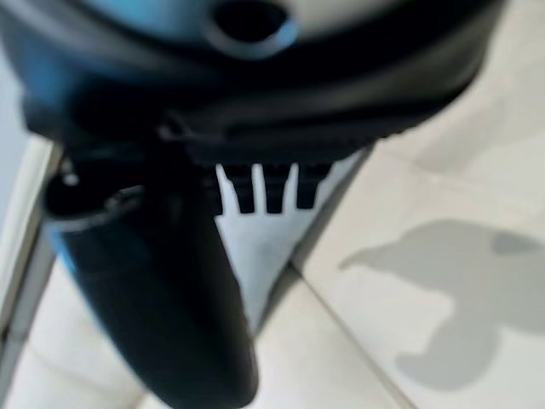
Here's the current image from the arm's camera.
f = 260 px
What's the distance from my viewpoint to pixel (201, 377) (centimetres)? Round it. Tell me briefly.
The camera is separated from pixel (201, 377) by 7 cm.

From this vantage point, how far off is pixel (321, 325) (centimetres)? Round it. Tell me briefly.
Along the camera's viewing axis, pixel (321, 325) is 34 cm out.

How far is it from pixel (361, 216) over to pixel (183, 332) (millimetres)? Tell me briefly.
Pixel (361, 216) and pixel (183, 332) sit about 293 mm from each other.

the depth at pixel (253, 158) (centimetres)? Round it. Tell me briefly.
The distance between the lens and pixel (253, 158) is 7 cm.

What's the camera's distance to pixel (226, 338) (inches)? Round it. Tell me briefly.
Pixel (226, 338) is at a depth of 3 in.

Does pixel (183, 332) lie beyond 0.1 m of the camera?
Nope

